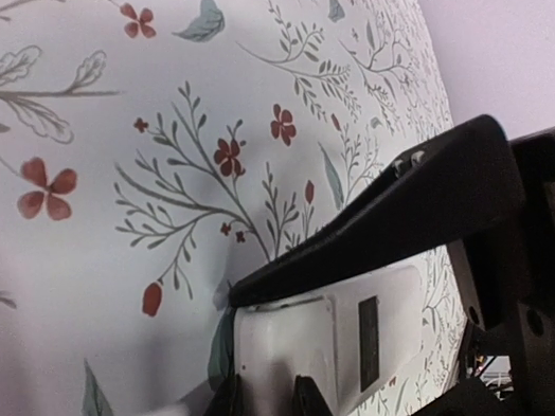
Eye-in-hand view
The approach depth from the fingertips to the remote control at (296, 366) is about 0.7 cm.
